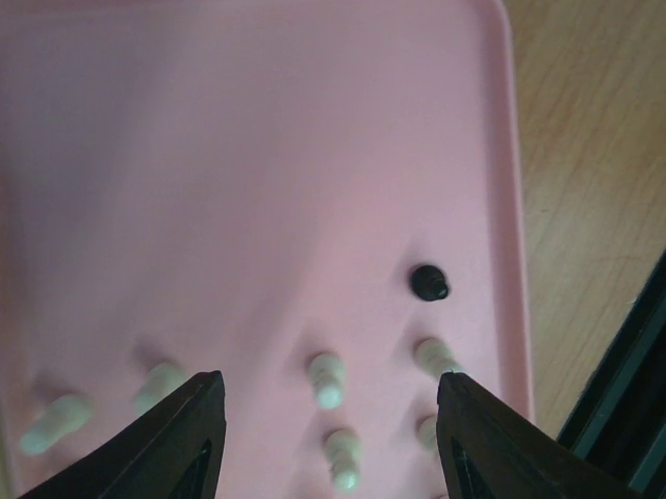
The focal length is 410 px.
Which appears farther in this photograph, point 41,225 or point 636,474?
point 636,474

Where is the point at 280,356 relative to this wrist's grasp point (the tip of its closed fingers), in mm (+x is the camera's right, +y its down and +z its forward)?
(-22, 11, 83)

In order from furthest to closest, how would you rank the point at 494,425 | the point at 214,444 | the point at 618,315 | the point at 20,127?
the point at 618,315, the point at 20,127, the point at 214,444, the point at 494,425

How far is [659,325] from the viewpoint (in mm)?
187

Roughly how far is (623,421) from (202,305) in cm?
20.4

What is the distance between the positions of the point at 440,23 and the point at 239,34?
84mm

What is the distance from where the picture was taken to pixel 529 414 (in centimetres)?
18.2

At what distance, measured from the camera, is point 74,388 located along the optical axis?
0.175 m

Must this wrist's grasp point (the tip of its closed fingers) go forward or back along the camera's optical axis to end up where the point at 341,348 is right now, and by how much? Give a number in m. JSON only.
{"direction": "forward", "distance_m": 0.083}

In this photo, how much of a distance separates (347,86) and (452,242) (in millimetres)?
80

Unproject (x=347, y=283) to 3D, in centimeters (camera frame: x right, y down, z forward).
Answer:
(0.8, 1.4, 17.7)

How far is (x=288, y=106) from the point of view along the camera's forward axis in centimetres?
17.0

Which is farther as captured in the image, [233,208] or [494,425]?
[233,208]

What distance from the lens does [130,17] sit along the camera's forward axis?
0.163 m

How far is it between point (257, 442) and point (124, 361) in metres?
0.068

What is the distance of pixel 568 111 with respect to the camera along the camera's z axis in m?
0.178

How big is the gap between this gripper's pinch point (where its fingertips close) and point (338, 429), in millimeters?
97

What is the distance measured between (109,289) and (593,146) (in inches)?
8.70

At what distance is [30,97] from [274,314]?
134 millimetres

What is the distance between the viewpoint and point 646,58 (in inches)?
6.97

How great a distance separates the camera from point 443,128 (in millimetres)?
173

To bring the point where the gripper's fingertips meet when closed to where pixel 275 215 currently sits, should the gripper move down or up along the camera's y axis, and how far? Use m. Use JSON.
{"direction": "up", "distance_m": 0.050}

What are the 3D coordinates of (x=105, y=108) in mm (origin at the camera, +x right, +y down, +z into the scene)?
(-93, -59, 167)

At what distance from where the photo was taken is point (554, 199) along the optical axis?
7.12 inches

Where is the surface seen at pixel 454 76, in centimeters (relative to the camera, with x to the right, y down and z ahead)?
(5.3, -7.5, 17.2)

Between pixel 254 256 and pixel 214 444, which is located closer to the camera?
pixel 214 444

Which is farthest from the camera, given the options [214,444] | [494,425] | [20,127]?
[20,127]
